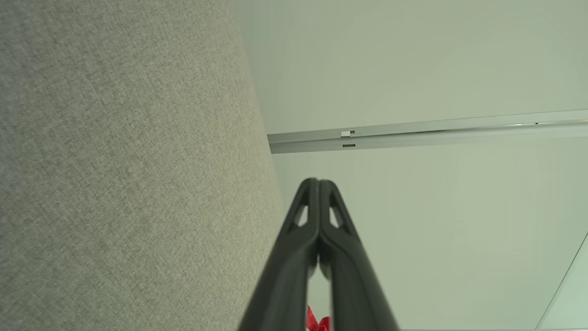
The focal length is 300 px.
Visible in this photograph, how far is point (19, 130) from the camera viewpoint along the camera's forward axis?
11.9 centimetres

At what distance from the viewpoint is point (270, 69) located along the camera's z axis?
68.2 centimetres

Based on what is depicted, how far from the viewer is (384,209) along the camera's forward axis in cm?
86.8

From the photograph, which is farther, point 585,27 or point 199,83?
point 585,27

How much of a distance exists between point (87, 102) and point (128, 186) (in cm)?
4.9

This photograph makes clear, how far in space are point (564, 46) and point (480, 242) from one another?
0.578 metres

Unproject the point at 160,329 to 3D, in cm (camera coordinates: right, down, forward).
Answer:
(-8.6, 10.6, 19.0)

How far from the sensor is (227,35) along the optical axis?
320 millimetres

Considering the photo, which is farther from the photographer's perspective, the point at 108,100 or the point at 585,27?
the point at 585,27

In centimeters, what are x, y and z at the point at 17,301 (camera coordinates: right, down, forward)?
(-11.0, 5.4, 11.6)

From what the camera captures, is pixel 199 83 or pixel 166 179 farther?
pixel 199 83

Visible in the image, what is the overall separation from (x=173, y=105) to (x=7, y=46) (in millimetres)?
101

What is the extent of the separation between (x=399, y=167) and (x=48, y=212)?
76.9 cm

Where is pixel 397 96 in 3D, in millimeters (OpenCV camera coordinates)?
(239, -159, 680)

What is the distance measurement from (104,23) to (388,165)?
28.74 inches

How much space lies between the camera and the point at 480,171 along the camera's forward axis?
764mm

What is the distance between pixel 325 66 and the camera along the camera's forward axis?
26.02 inches

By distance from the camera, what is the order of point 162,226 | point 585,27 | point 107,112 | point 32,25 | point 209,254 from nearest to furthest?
1. point 32,25
2. point 107,112
3. point 162,226
4. point 209,254
5. point 585,27

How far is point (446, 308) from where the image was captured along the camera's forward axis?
3.505 feet

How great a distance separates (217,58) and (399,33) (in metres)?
0.456

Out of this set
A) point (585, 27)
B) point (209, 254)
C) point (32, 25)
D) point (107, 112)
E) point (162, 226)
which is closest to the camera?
point (32, 25)

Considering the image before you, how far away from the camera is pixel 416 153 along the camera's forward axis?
76.6cm

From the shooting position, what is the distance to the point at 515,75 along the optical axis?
2.022 ft
